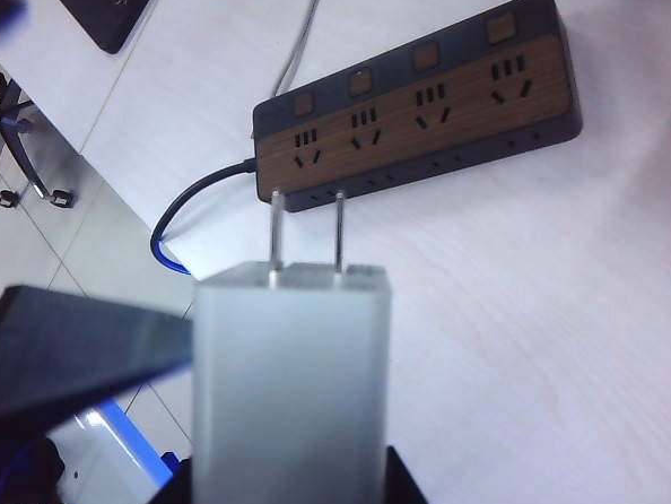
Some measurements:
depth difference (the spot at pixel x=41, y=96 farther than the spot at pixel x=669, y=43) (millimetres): 316
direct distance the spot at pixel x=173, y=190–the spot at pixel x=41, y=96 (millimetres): 258
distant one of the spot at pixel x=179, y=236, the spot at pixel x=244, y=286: spot at pixel x=179, y=236
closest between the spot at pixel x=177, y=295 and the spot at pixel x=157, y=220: spot at pixel x=157, y=220
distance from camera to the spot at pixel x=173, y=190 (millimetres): 434
